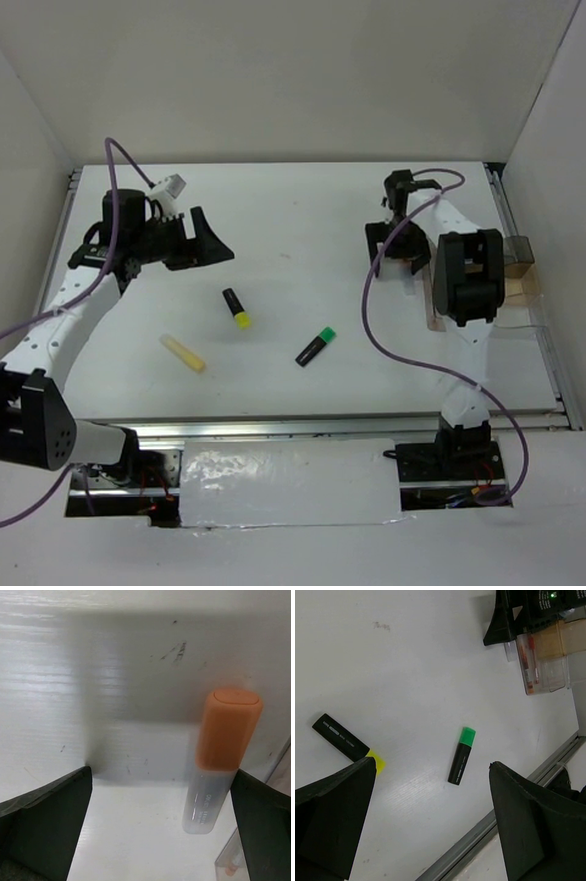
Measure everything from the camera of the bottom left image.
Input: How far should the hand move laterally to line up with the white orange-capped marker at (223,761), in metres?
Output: Right: 0.032 metres
